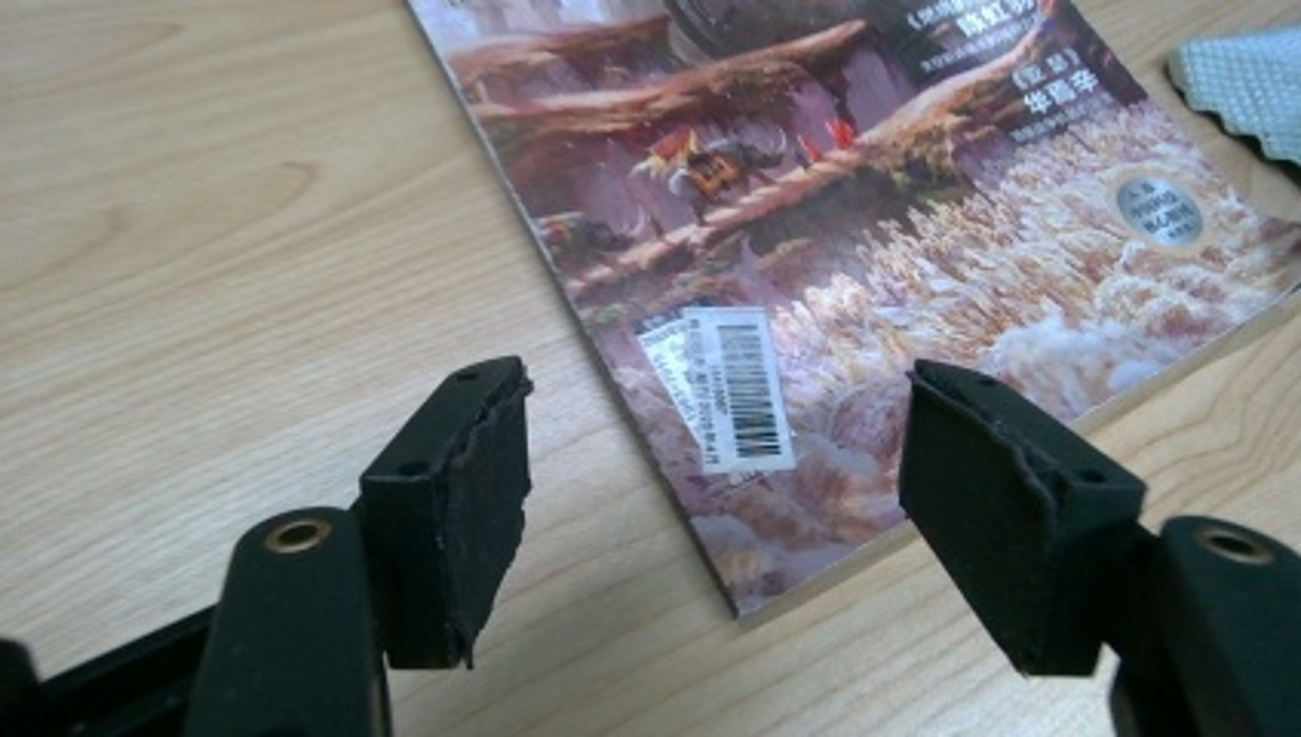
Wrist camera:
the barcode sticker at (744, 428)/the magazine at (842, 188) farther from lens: the magazine
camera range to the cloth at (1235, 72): 0.22 m
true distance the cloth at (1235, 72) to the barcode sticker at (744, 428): 0.22 m
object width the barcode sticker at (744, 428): 0.02 m
